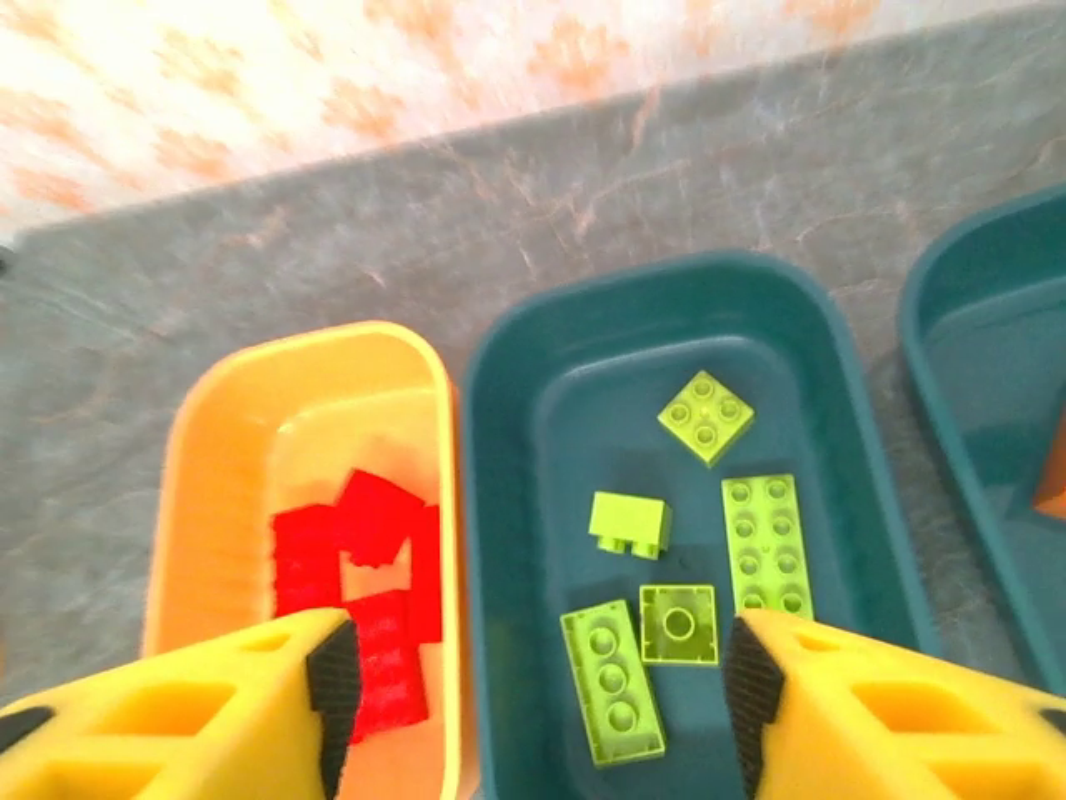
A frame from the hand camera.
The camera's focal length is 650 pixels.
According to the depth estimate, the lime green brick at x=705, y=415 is 30.3 cm from the camera.
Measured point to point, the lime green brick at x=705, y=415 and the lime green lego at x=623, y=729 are 14.3 cm apart.
